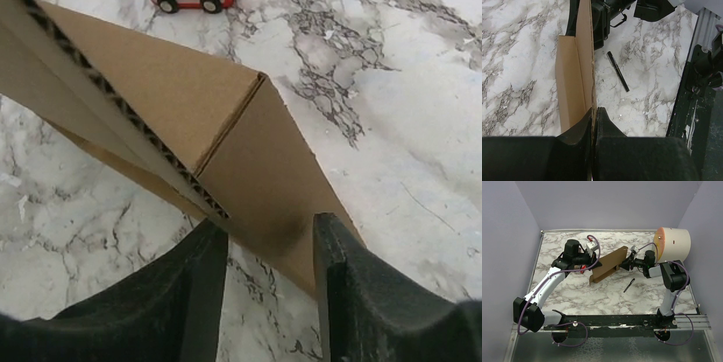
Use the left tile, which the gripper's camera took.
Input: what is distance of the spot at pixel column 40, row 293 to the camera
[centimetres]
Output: 26.3
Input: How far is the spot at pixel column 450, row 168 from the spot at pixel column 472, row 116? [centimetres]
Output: 3.4
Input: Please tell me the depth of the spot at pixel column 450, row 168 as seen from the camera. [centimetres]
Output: 21.7
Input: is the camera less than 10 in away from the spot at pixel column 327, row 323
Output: yes
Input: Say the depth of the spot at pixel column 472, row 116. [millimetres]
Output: 227
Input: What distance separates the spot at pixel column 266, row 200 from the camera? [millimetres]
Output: 127
